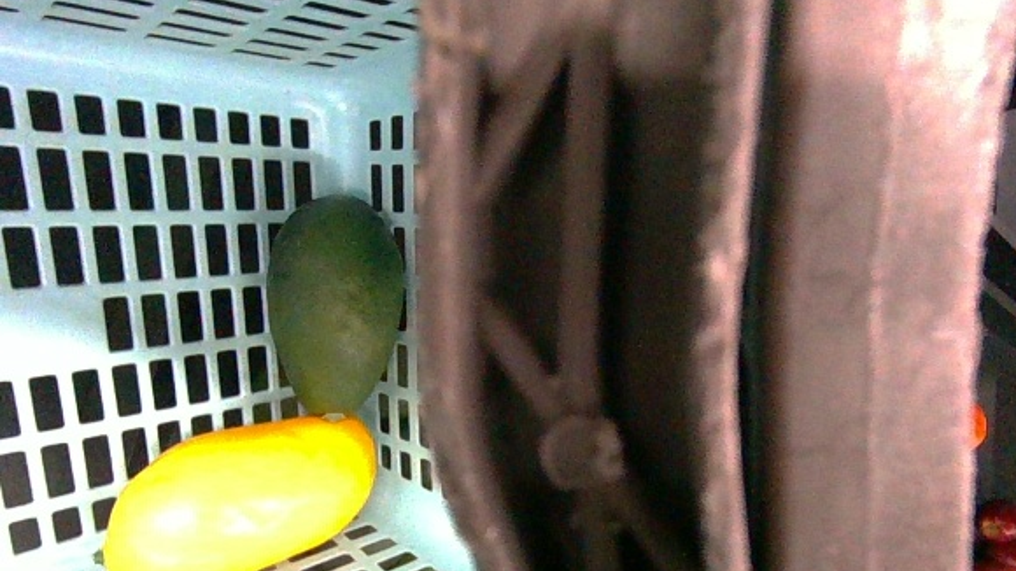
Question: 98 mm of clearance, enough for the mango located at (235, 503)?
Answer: Yes

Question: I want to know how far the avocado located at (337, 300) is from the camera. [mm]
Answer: 265

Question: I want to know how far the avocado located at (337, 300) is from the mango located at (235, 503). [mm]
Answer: 86

